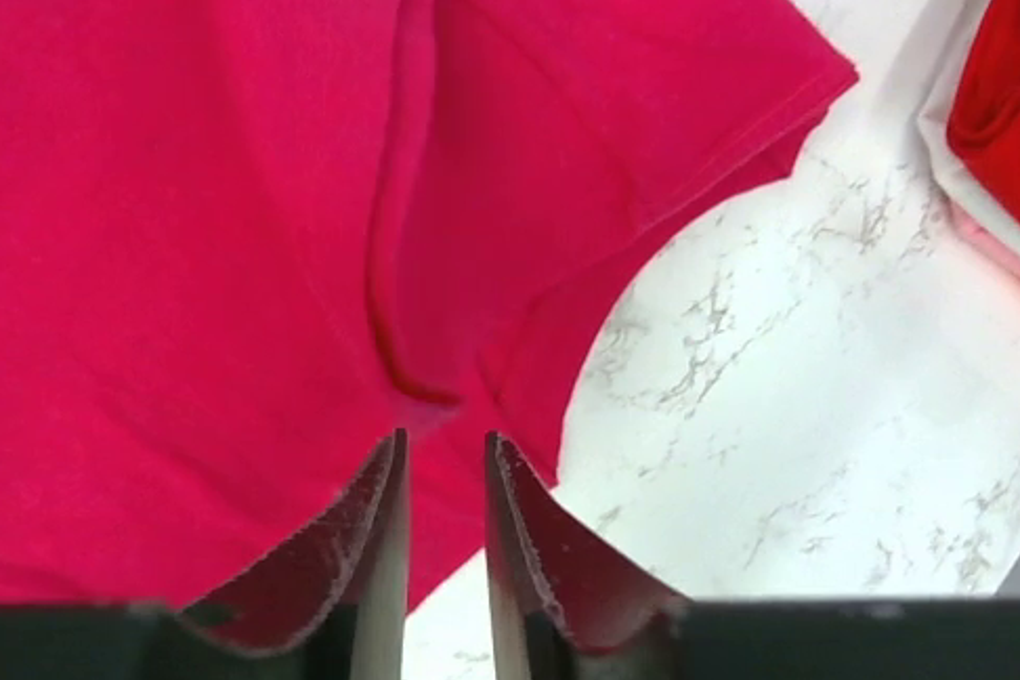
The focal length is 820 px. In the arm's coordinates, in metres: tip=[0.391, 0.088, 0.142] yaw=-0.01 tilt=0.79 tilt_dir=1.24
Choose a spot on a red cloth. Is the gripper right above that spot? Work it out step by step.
Red cloth: pixel (219, 160)
Going straight down, the gripper lands at: (329, 363)
Offset right in the image ≈ -0.033 m
Offset up in the image ≈ 0.064 m
Image right, in the arm's axes = (cos(yaw), sin(yaw)) = (cos(-0.01), sin(-0.01)) = (1.000, -0.010)
Image up, in the arm's axes = (-sin(yaw), cos(yaw)) = (0.010, 1.000)
Move = offset right × image right + offset up × image up = -0.033 × (1.000, -0.010) + 0.064 × (0.010, 1.000) = (-0.032, 0.064) m
Target = tip + move = (0.391, 0.088) + (-0.032, 0.064) = (0.359, 0.152) m
Distance to move = √((-0.032)² + 0.064²) = 0.072 m
Lined up (within 0.02 m)? 0.072 ≥ 0.02, so no
